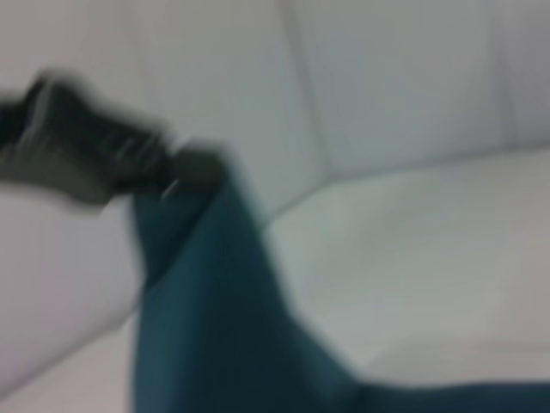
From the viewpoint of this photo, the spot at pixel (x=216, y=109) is 94.9cm away.
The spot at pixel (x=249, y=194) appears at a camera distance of 100.9cm.
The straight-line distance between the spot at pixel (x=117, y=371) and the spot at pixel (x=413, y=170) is 66.9cm.
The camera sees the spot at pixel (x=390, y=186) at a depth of 100.1cm.
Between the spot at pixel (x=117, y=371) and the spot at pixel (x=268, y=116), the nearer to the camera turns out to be the spot at pixel (x=117, y=371).
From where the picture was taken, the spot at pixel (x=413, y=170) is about 102.5cm away.
